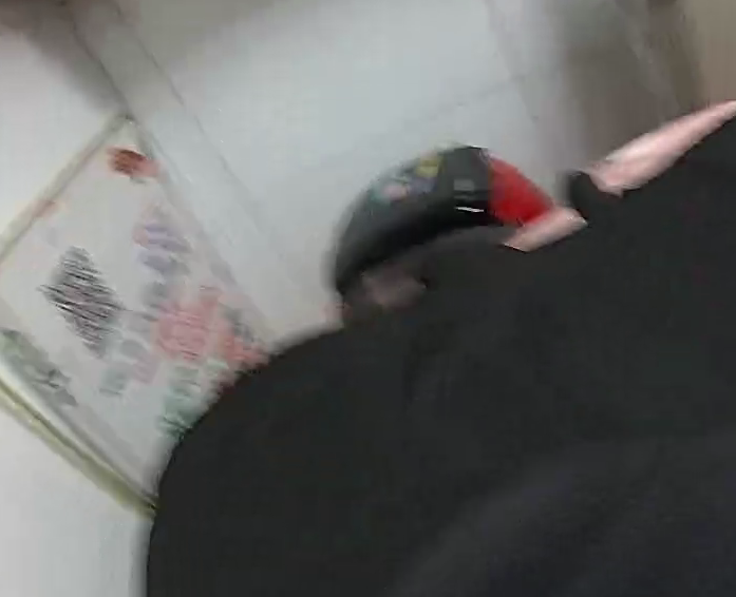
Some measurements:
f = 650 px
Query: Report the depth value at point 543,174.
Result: 137.9 centimetres
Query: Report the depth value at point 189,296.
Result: 117.3 centimetres
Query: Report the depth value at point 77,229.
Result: 93.1 centimetres
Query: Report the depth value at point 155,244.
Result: 112.6 centimetres
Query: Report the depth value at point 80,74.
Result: 107.4 centimetres
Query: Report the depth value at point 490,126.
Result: 130.3 centimetres
